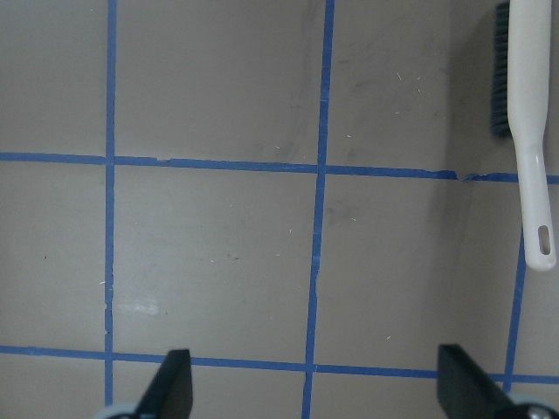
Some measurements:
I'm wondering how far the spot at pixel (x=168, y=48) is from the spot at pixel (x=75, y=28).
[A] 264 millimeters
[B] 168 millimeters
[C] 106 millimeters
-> [C] 106 millimeters
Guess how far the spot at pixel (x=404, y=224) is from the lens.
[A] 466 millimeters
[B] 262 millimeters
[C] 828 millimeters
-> [A] 466 millimeters
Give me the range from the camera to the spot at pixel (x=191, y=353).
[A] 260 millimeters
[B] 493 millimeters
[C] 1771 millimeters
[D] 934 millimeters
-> [B] 493 millimeters
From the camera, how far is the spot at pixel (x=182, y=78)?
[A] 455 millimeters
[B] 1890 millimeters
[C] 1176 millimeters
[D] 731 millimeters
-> [A] 455 millimeters
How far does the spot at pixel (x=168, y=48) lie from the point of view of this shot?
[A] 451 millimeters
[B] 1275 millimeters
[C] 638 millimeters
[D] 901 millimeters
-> [A] 451 millimeters
